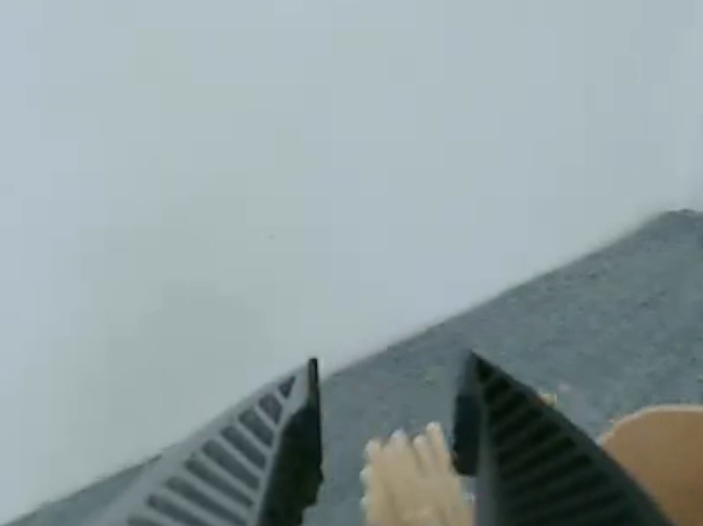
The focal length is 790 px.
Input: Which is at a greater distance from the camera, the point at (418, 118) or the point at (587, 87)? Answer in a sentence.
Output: The point at (587, 87) sits farther back.
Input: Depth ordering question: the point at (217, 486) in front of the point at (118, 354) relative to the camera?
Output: Yep
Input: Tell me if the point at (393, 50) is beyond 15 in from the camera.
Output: Yep
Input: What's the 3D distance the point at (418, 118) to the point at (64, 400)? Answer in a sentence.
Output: It comes to 11.1 in.
